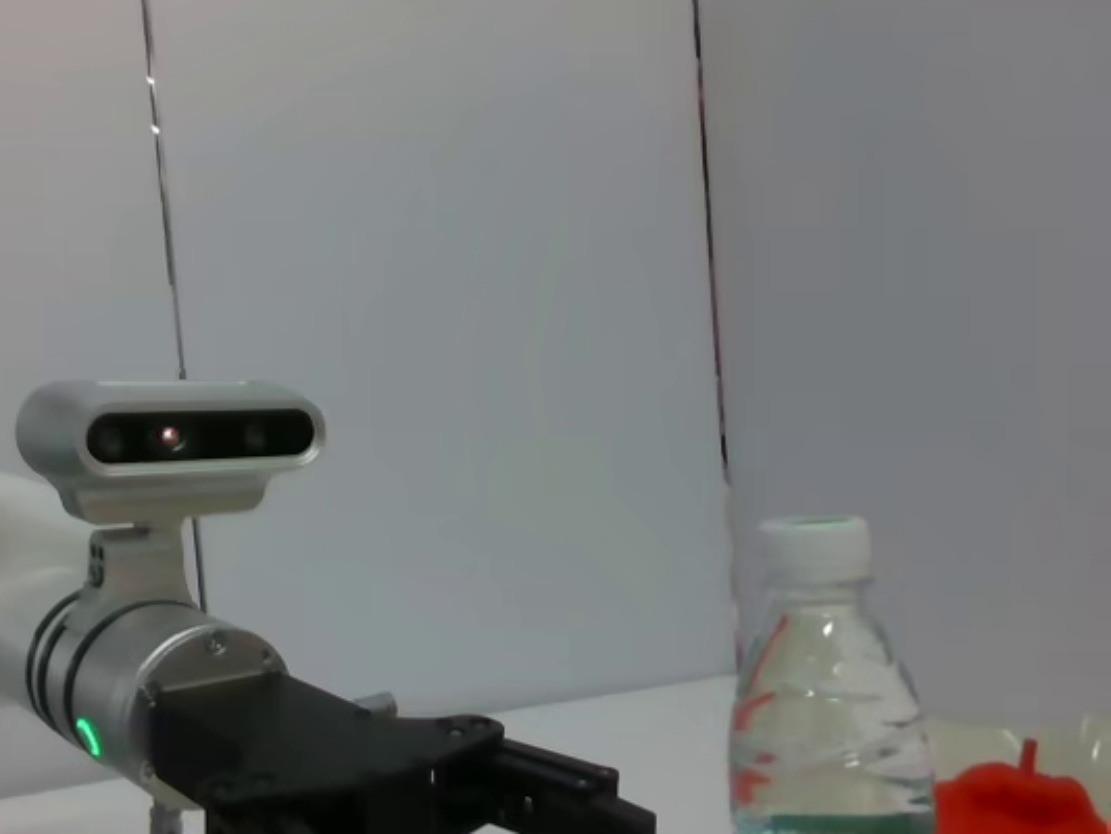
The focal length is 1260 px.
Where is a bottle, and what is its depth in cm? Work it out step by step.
Pixel: (830, 749)
Edge pixels: (729, 749), (925, 741)
Span in the image = sqrt((925 - 729)**2 + (749 - 741)**2) = 196 px
Real span ~ 5.6 cm
Distance from the camera = focal length * real span / span in the image = 1260 * 5.6 / 196 = 36.0 cm
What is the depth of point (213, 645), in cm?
38.7
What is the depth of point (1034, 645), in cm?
71.3
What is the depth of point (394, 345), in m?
0.886
